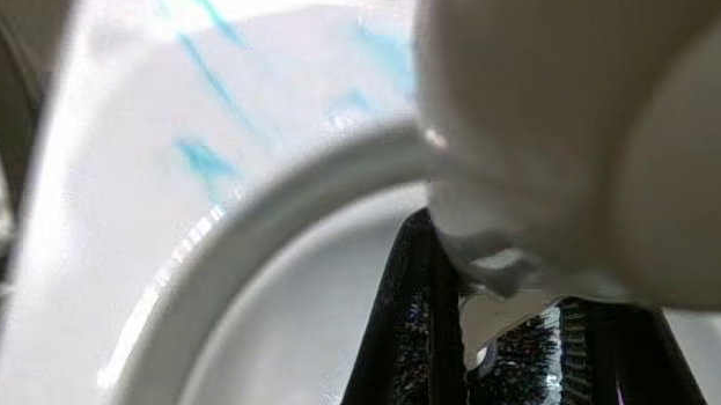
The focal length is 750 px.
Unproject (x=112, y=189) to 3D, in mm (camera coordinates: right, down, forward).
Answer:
(-97, -4, 307)

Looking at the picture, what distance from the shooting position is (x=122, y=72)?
32.2cm

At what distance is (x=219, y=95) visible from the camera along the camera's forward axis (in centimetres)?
31.5

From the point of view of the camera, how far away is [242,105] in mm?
312

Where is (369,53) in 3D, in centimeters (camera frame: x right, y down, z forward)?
(0.4, -6.0, 31.5)

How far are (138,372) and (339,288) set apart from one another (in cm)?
12.3

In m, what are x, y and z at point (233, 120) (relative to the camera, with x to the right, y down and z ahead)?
(-0.050, -0.032, 0.311)

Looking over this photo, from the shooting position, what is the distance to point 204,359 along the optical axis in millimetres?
342

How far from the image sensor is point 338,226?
14.24 inches

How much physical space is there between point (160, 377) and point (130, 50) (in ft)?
0.44

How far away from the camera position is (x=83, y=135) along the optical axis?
31.5cm

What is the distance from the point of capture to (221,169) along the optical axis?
30.5 centimetres

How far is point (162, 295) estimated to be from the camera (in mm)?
294

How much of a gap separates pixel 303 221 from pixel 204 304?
0.06 meters

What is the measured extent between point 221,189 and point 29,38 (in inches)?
23.78

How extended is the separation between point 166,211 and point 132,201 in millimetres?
14

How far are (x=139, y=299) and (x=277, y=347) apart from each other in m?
0.10

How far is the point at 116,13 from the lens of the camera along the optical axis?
0.33 m
